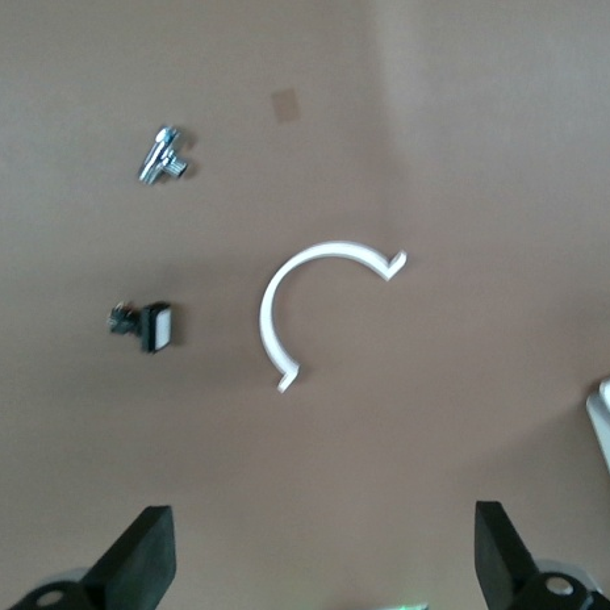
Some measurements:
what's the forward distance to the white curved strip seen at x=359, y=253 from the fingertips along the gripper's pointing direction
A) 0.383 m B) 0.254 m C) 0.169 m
A) 0.383 m
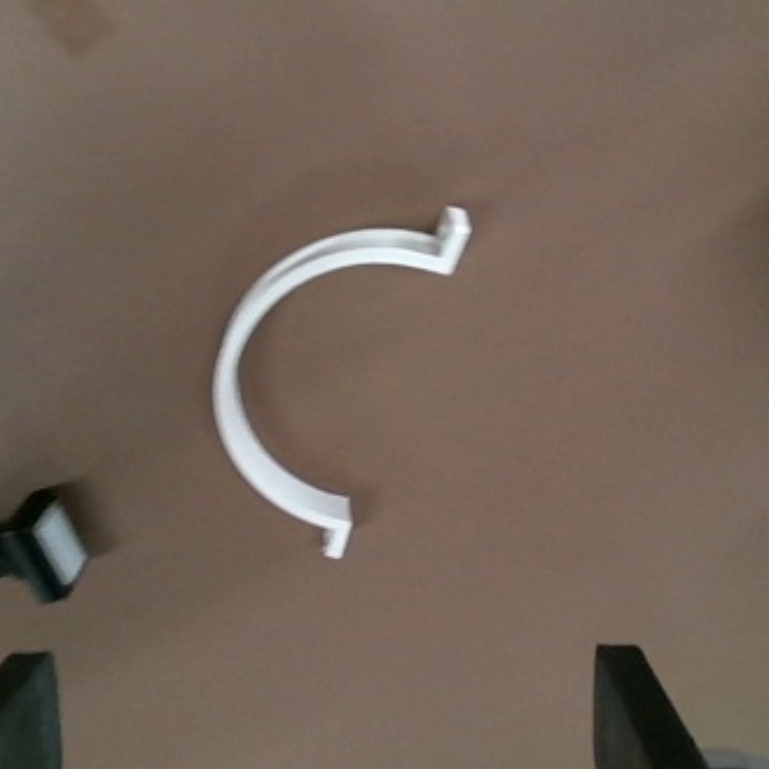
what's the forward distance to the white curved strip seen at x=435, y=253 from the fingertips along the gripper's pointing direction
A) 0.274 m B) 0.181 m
A) 0.274 m
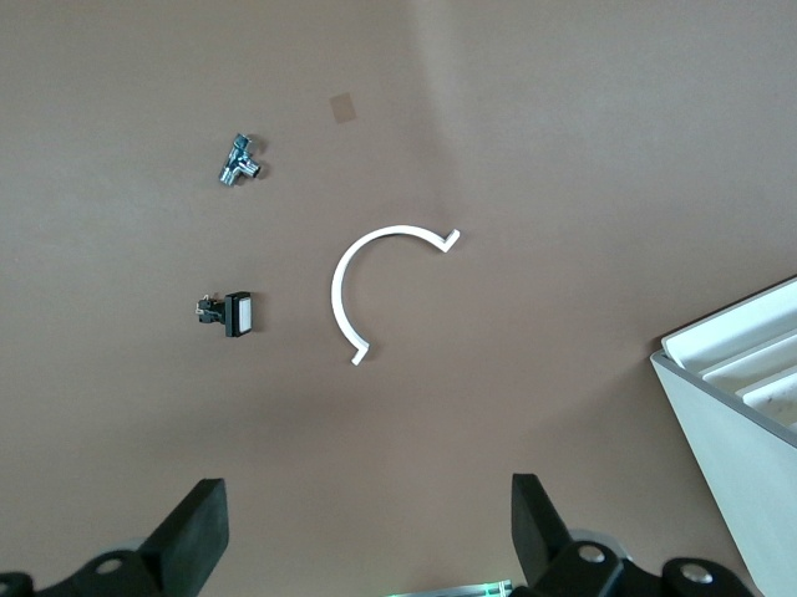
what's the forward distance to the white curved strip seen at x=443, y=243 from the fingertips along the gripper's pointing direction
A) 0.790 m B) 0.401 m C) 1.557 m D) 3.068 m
B) 0.401 m
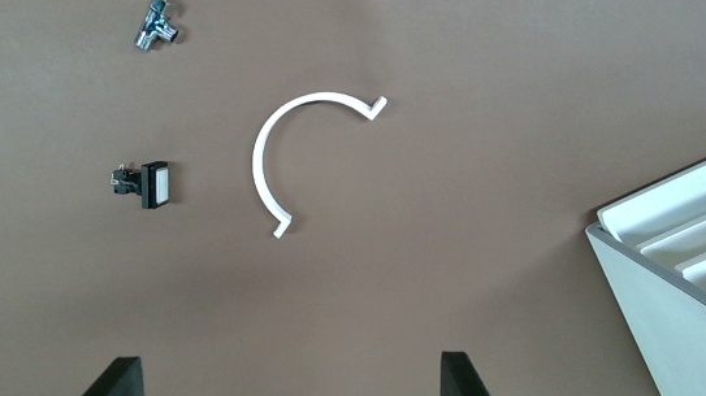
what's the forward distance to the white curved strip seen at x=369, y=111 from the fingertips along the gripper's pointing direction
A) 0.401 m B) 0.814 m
A) 0.401 m
